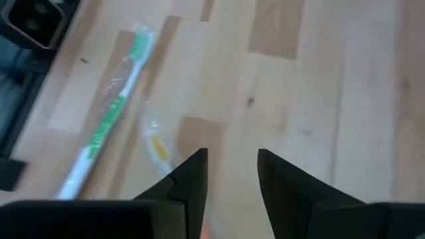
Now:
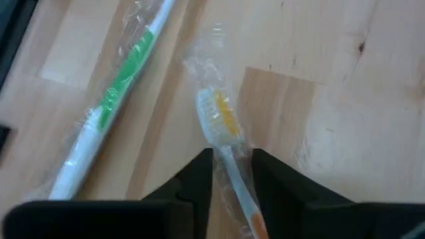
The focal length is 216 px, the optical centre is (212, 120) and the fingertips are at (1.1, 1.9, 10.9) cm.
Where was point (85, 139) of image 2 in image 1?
[80, 166]
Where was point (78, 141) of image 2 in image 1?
[75, 168]
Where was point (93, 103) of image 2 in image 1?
[84, 143]
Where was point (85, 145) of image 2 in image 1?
[80, 171]
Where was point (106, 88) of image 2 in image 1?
[93, 133]
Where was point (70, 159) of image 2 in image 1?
[69, 180]
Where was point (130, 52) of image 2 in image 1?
[108, 110]
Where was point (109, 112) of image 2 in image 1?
[95, 149]
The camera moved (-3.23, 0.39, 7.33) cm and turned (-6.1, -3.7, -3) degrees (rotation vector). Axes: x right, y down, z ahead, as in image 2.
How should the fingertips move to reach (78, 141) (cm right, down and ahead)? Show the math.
In image 1: (75, 168)
Lens distortion: small, but the parallax is too slight for a reliable depth
Estimated depth ≈ 11.4 cm
Right of the camera = (x − centre x) × depth / focal length = (78 − 212) × 11.4 / 216 = -7.1 cm
Down from the camera = (y − centre y) × depth / focal length = (141 − 120) × 11.4 / 216 = 1.1 cm
Offset = (right, down, depth) − fingertips = (-7.1, 1.1, 11.4) − (1.1, 1.9, 10.9) = (-8.2, -0.8, 0.5) cm
Is that point where the fingertips would close? no
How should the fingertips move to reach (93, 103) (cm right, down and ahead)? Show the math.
In image 1: (84, 143)
Lens distortion: small, but the parallax is too slight for a reliable depth
Estimated depth ≈ 12.5 cm
Right of the camera = (x − centre x) × depth / focal length = (93 − 212) × 12.5 / 216 = -6.9 cm
Down from the camera = (y − centre y) × depth / focal length = (103 − 120) × 12.5 / 216 = -1.0 cm
Offset = (right, down, depth) − fingertips = (-6.9, -1.0, 12.5) − (1.1, 1.9, 10.9) = (-8.0, -2.9, 1.6) cm
Is that point where the fingertips would close? no
